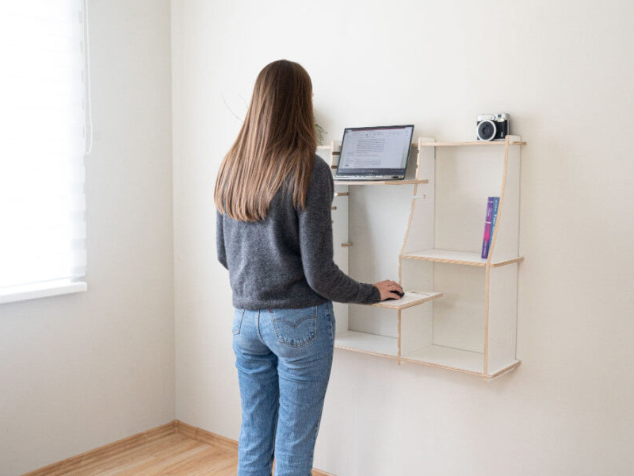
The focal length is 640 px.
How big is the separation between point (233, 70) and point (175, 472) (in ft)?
5.78

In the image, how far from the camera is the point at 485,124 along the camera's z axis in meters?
2.07

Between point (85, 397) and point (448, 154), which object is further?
point (85, 397)

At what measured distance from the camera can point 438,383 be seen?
231 centimetres

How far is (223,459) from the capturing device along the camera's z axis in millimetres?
2878

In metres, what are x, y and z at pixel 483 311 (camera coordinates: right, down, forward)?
(0.57, 0.25, 2.21)

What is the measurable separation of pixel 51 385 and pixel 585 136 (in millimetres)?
2226

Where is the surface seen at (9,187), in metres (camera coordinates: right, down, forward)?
(-1.18, -0.19, 2.45)

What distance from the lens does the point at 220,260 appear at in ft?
6.77

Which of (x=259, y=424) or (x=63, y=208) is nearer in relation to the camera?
(x=259, y=424)

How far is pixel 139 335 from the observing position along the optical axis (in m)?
2.99

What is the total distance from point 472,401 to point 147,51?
207 cm

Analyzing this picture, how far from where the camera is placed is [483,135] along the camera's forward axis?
2071mm

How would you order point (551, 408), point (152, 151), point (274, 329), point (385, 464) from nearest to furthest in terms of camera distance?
point (274, 329)
point (551, 408)
point (385, 464)
point (152, 151)

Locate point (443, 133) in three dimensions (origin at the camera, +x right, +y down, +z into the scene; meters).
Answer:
(0.44, -0.36, 2.25)

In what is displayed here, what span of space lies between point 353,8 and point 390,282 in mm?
1082

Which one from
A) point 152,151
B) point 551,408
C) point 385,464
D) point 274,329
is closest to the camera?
point 274,329

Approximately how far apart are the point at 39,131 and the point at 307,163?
1.38 meters

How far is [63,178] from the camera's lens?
8.65 feet

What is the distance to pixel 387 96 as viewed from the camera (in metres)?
2.38

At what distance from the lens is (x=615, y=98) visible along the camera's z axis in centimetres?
189

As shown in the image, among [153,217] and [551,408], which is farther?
[153,217]

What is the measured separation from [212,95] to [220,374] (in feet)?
4.22
